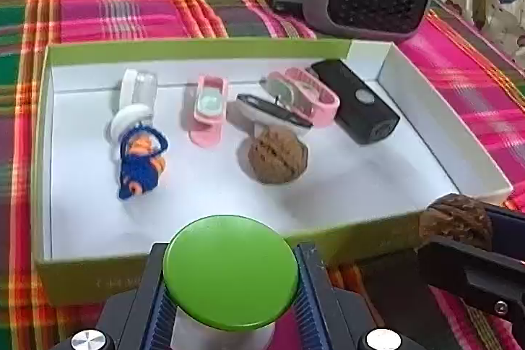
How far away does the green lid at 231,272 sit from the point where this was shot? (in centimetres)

About 10.2 cm.

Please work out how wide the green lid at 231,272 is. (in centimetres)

About 3.2 cm.

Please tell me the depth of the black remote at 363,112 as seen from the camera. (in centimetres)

About 26.2 cm.

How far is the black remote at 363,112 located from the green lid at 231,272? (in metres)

About 0.185 m.

